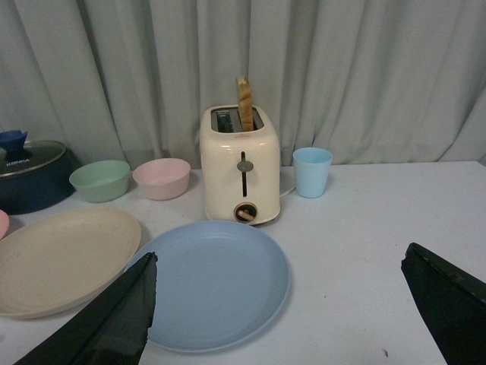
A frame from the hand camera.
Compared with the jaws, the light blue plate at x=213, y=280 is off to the left.
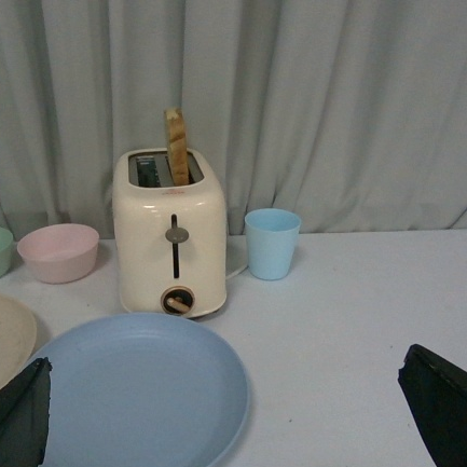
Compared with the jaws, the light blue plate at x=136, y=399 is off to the left.
